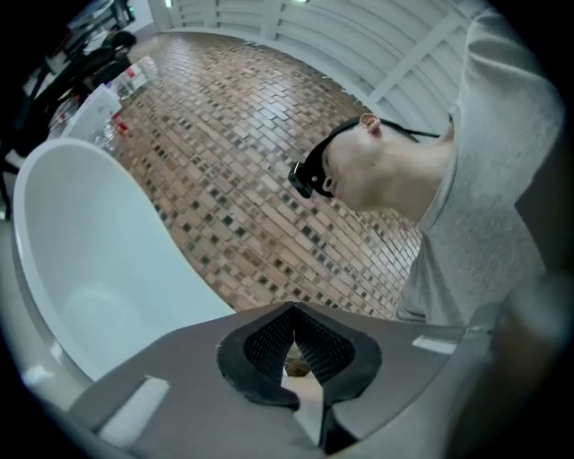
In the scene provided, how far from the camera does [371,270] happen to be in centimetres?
79.5

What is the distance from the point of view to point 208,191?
0.63 meters

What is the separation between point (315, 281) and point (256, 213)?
1.582 ft

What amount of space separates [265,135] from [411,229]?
128.1 centimetres

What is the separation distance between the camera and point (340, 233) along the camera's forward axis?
0.76 m

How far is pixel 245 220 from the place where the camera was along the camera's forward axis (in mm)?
664

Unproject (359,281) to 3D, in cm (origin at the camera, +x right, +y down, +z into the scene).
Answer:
(44.4, 32.9, 77.3)

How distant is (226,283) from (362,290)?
0.82 m

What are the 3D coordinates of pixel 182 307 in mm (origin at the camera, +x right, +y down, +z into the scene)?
(-558, 408, 543)

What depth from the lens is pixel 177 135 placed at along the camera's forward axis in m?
0.59

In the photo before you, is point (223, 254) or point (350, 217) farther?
point (350, 217)

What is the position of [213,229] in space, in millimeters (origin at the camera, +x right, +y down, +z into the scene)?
(-387, -1, 636)

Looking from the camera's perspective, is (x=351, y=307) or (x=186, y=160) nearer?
(x=186, y=160)

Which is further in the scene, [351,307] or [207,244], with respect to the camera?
[351,307]

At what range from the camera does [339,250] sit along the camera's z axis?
2.466 feet

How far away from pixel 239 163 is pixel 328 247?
0.68 metres

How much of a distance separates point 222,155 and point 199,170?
0.501 ft

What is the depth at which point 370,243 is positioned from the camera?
0.80 meters

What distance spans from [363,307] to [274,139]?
1.22 meters

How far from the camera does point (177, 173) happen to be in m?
0.60

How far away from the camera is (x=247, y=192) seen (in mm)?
668
